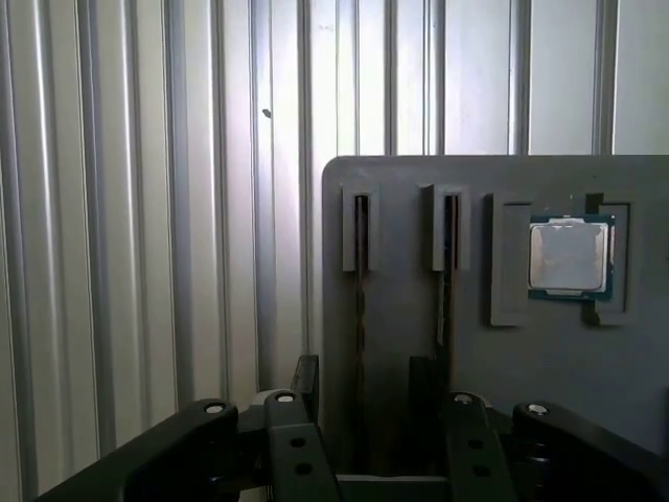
### Estimate the distance between the camera and the grey tray at pixel (397, 345). I need it in meters.
0.188m

### I want to know how far the bench at pixel (125, 210) is from the camera. I need it in meters.
0.194m

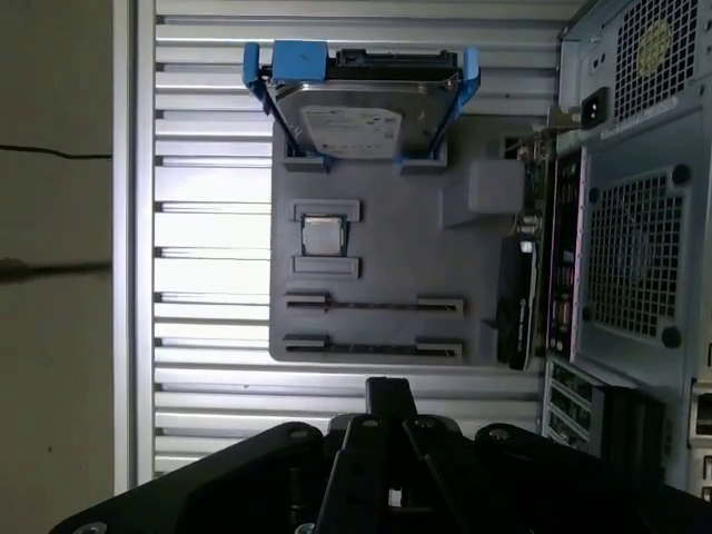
### Estimate the distance between the camera and the green card at pixel (540, 200). I need it in meters.
0.292m

### I want to know how far the tray at pixel (378, 260) is from the camera. I need it in meters.
0.367m

